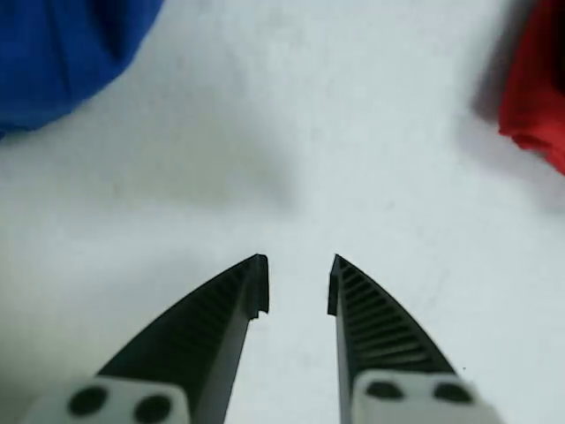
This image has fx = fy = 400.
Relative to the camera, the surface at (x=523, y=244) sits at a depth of 6.4 in.
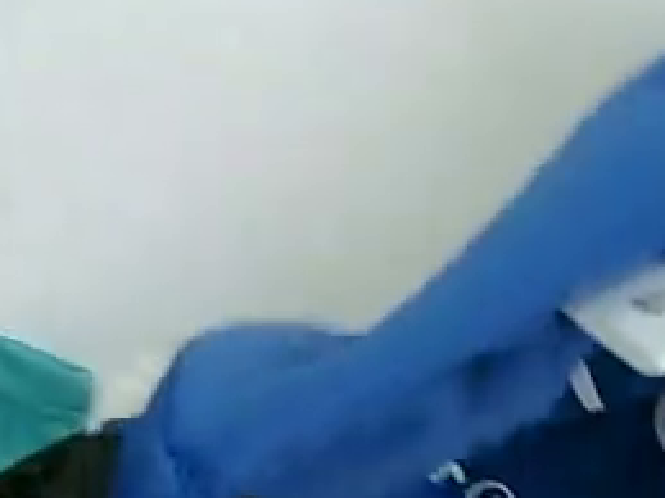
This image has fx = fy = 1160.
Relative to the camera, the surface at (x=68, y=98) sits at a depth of 14.5 in.
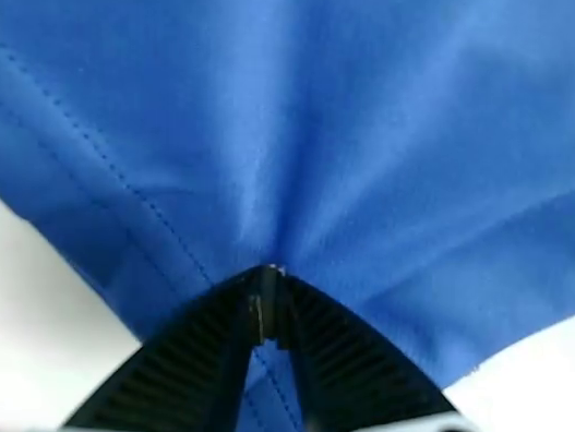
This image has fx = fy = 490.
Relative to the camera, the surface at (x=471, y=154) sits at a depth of 4.8 in.
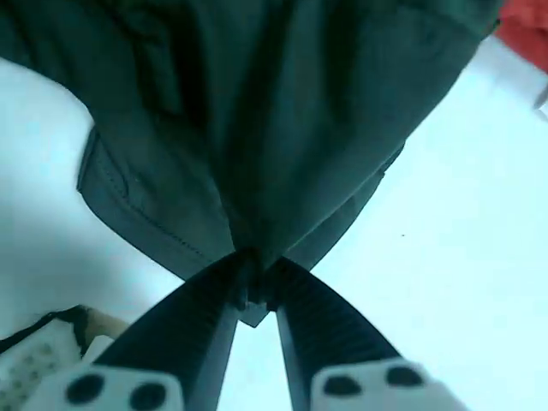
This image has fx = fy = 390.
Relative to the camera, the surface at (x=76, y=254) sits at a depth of 7.4 in.
